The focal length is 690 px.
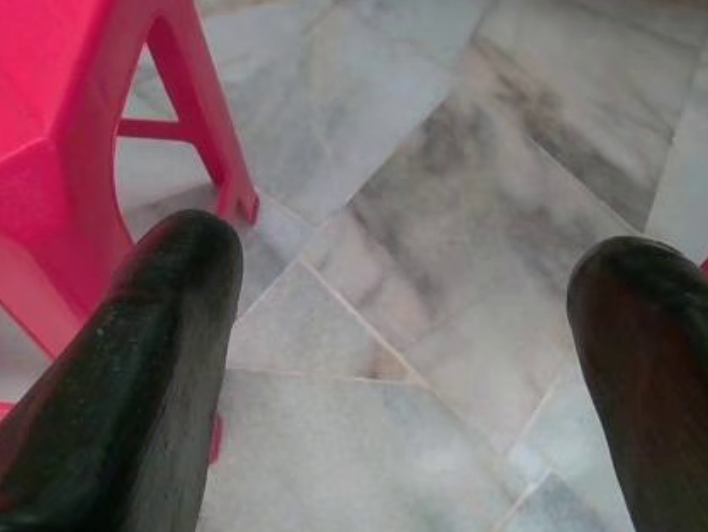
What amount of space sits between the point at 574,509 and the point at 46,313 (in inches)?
21.18

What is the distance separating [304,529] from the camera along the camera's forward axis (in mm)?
668

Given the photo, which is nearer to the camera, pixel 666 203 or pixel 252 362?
pixel 252 362

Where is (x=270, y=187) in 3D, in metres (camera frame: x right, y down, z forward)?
(-0.102, -0.096, 0.832)

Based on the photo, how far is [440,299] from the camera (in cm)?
78.0

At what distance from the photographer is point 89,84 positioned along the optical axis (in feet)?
1.16

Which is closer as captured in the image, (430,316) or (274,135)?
(430,316)

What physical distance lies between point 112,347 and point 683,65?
41.17 inches

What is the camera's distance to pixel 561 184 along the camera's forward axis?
33.58 inches

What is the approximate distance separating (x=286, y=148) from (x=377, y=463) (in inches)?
15.55

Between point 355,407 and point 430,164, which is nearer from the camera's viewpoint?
point 355,407

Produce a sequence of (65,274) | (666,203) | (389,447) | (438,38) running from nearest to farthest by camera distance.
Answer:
(65,274), (389,447), (666,203), (438,38)

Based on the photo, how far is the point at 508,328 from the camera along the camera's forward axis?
76.8cm

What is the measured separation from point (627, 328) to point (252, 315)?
69.1cm

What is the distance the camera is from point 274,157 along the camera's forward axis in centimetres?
85.2

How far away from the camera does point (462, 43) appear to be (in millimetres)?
945

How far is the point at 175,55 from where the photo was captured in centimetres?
53.1

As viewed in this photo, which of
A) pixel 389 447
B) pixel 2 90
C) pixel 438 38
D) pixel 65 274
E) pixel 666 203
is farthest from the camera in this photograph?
pixel 438 38

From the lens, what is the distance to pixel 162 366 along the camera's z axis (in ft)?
0.21

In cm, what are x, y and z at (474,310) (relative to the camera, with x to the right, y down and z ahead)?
(13.5, 4.9, 77.6)

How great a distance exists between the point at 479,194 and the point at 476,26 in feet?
0.92

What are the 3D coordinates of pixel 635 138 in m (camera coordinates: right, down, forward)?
(0.369, -0.167, 0.888)
